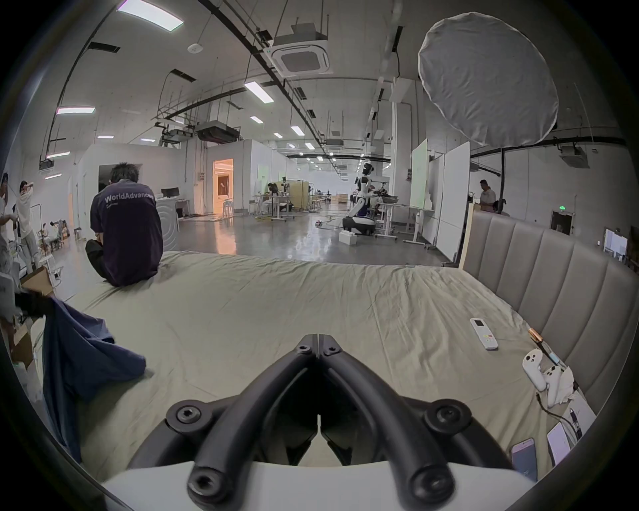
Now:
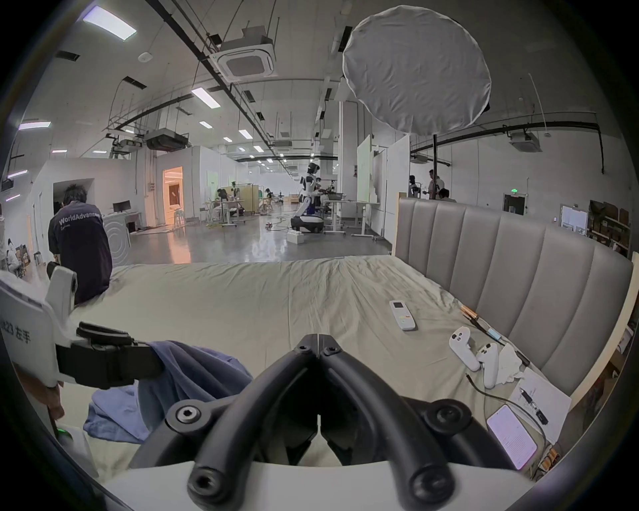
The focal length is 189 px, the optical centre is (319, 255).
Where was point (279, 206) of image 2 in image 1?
[326, 205]
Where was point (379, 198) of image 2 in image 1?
[434, 205]
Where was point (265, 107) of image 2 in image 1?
[317, 105]
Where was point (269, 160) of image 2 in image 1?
[319, 158]
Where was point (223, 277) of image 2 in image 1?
[294, 276]
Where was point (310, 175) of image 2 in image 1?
[365, 175]
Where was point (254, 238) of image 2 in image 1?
[301, 234]
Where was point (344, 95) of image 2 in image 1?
[399, 97]
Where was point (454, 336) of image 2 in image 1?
[528, 358]
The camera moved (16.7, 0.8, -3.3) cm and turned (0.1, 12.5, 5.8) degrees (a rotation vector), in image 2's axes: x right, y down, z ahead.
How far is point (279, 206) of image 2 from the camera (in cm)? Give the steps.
Same point in image 1: (326, 205)
Lens distortion: small
With the camera's turn undone = (326, 205) rotated by (-0.1, -12.5, -5.8) degrees = (279, 206)
Disparity in x = 279 − 279 = 0 px, too small to triangulate
Estimated depth ≈ 692.5 cm
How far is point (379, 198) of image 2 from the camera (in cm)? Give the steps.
Same point in image 1: (434, 205)
Lens distortion: too large to triangulate
Estimated depth ≈ 365.8 cm
